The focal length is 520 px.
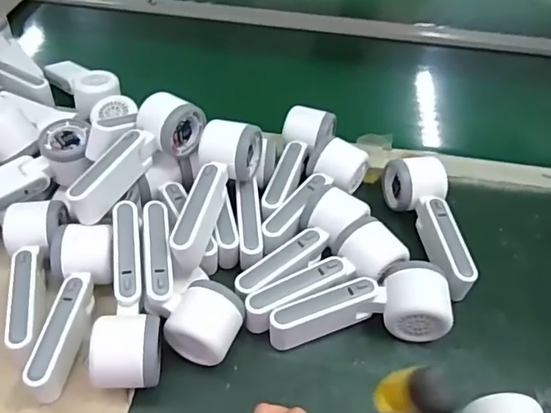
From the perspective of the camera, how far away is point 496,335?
0.51 meters

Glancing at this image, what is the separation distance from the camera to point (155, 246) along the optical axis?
18.30 inches

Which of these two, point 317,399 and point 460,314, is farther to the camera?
point 460,314

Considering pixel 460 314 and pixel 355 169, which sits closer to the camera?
pixel 460 314

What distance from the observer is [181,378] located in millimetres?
450

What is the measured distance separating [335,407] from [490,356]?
6.22 inches

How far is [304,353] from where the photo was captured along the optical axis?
473 mm

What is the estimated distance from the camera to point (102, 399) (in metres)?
0.43

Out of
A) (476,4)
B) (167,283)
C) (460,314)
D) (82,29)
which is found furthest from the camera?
(476,4)

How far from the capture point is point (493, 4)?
117.0 cm

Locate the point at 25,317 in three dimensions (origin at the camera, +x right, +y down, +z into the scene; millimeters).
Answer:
(-217, 97, 439)

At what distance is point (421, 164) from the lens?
1.903ft

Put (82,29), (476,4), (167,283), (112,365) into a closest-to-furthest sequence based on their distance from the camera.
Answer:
(112,365) → (167,283) → (82,29) → (476,4)

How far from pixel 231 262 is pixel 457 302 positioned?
0.748 ft

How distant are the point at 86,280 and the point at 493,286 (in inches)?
15.87

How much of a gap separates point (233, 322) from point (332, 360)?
3.84 inches

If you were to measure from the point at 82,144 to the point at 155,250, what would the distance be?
6.51 inches

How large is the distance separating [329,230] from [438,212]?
0.389 ft

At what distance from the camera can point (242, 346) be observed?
47.4cm

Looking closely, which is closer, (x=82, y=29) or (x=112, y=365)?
(x=112, y=365)

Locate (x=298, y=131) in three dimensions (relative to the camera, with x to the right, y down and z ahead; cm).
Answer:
(2.7, -8.9, 62.0)

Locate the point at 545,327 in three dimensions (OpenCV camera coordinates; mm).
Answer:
(263, 118, 527)

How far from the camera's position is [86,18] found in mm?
933
